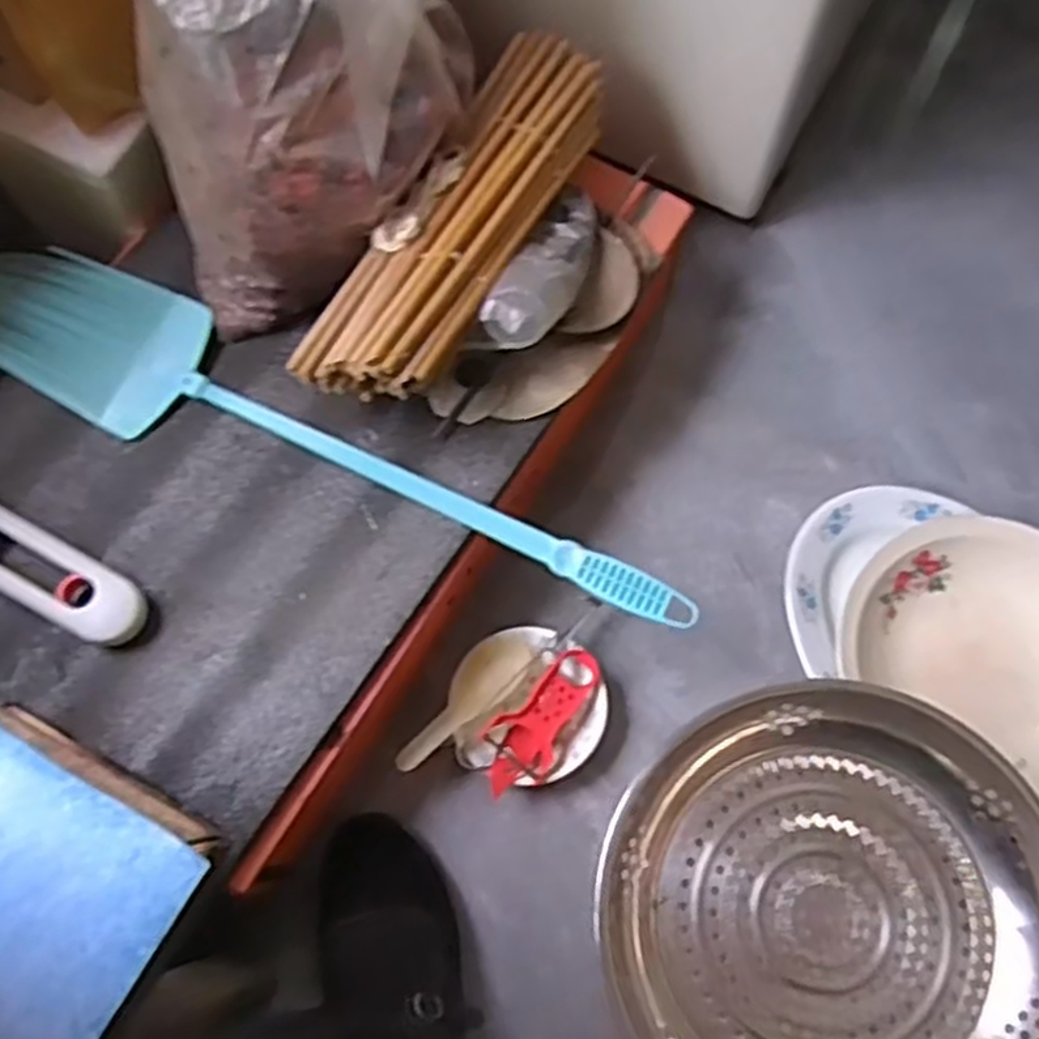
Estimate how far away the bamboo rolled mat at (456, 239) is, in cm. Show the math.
Edges: (585, 54), (347, 392)
Real size ≈ 29.0 cm
Size in the image = √((585 − 347)² + (392 − 54)²) = 413 px
Focal length ≈ 940 px
Distance from the camera = focal length × real size ÷ size in the image = 940 × 29.0 ÷ 413 = 66.0 cm
